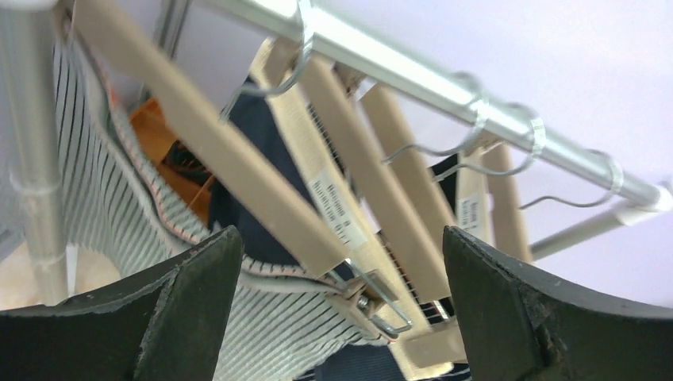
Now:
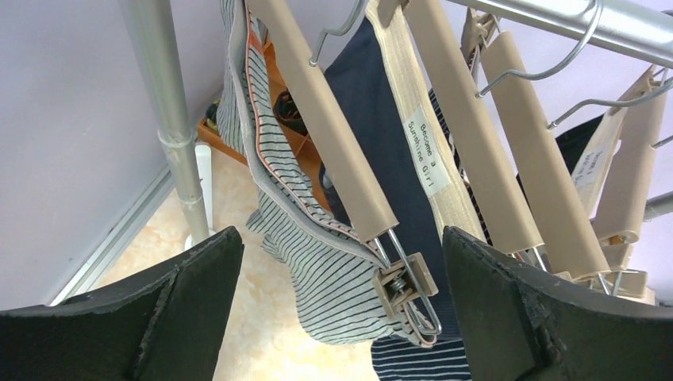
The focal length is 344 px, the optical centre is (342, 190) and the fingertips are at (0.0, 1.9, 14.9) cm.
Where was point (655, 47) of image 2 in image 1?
[519, 136]
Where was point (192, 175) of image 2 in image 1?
[53, 228]
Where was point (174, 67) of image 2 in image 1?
[49, 109]
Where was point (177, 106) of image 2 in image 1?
[44, 147]
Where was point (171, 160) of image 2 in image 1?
[24, 211]
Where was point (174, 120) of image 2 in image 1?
[37, 162]
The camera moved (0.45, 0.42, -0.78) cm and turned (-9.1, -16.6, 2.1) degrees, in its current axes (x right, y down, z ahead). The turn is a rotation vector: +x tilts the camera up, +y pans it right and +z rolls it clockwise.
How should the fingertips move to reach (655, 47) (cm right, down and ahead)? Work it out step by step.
Match in image 1: (519, 136)
Lens distortion: small
Corrected for the turn = (519, 136) rotated by (9.1, 16.6, -2.1) degrees = (682, 47)
Disparity in x = 682 - 655 = 27 px
Pixels from centre = 682 - 342 = 340 px
Depth = (focal length · move right - pixels from centre · move ahead) / disparity = (344 · 0.45 - 340 · (-0.78)) / 27 = (154.8 - (-265.2)) / 27 = 420 / 27 = 15.6 cm
Right of the camera ≈ 14.4 cm
Down from the camera ≈ -6.6 cm
From the fingertips = (right, down, depth) - fingertips = (14.4, -6.6, 15.6) - (0.0, 1.9, 14.9) = (14.4, -8.5, 0.7) cm
Would the fingertips close on that exact spot? no
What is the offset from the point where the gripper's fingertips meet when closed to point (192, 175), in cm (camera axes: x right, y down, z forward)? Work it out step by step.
Match in image 1: (53, 228)
Lens distortion: small
Corrected for the turn = (53, 228) rotated by (9.1, 16.6, -2.1) degrees = (194, 178)
Disparity in y = 178 - 175 = 3 px, too small to triangulate
Depth by eye ≈ 29.4 cm
Right of the camera = (x - centre x) · depth / focal length = (192 - 342) · 29.4 / 344 = -12.8 cm
Down from the camera = (y - centre y) · depth / focal length = (175 - 190) · 29.4 / 344 = -1.3 cm
From the fingertips = (right, down, depth) - fingertips = (-12.8, -1.3, 29.4) - (0.0, 1.9, 14.9) = (-12.8, -3.2, 14.5) cm
Would the fingertips close on that exact spot? no
